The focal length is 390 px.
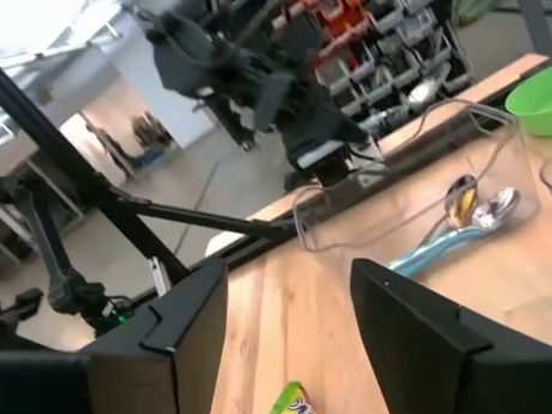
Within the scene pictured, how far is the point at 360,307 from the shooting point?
0.10 meters

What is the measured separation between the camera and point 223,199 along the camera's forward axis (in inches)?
142.95

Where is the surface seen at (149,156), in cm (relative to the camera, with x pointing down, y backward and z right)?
(-65.8, -497.4, -166.9)

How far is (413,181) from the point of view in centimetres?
62.0

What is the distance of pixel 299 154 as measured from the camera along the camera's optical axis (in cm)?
61.7

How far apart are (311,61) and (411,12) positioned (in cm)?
179.1

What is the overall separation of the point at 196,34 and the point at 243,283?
0.44 m

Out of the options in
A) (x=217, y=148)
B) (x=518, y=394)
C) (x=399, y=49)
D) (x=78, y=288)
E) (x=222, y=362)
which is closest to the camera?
(x=518, y=394)

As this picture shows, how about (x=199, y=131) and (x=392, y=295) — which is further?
(x=199, y=131)

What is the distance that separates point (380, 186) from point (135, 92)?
483.5 centimetres

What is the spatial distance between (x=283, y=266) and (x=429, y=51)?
180.6cm

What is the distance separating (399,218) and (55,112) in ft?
16.64

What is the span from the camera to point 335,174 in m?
0.65

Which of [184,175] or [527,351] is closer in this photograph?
[527,351]

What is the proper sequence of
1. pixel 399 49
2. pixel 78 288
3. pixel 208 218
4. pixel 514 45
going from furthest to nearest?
pixel 514 45
pixel 399 49
pixel 78 288
pixel 208 218

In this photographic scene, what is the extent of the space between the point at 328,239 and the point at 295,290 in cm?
10.8

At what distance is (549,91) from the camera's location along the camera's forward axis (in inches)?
21.65

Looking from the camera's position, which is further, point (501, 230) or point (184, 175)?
point (184, 175)

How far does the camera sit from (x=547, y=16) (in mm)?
2667

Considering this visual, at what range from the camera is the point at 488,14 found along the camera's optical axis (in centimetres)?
355.0

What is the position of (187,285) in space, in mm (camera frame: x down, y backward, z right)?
(17, -84, -20)

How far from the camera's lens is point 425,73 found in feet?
6.76

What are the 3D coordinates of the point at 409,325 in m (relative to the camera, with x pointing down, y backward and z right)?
(0.023, -0.076, 0.026)
